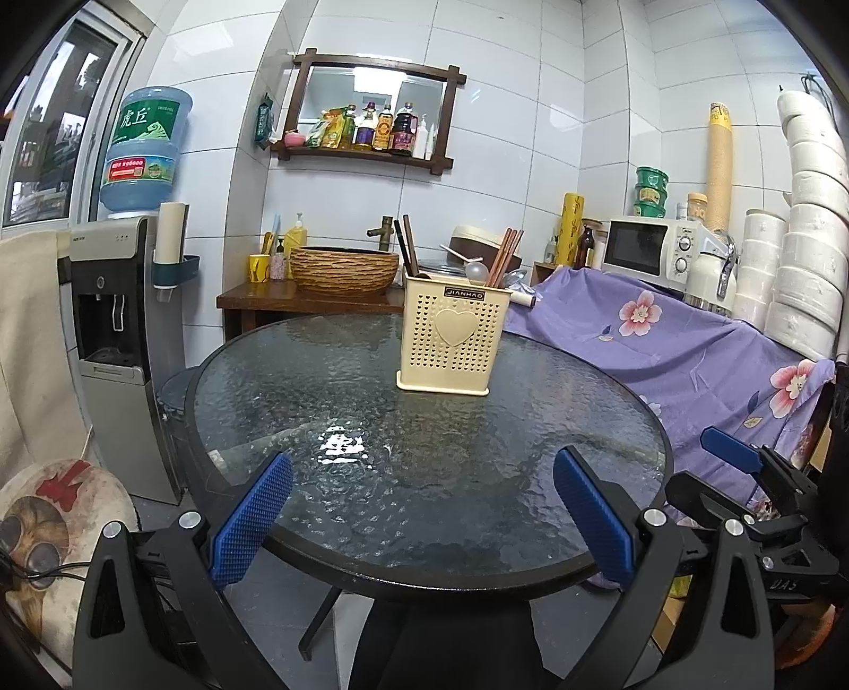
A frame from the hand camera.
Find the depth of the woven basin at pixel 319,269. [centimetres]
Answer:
93.6 cm
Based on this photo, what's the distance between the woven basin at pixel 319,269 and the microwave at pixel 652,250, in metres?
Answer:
1.126 m
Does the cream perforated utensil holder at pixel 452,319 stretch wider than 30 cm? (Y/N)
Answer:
N
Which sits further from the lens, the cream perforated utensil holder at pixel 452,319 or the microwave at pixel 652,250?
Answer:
the microwave
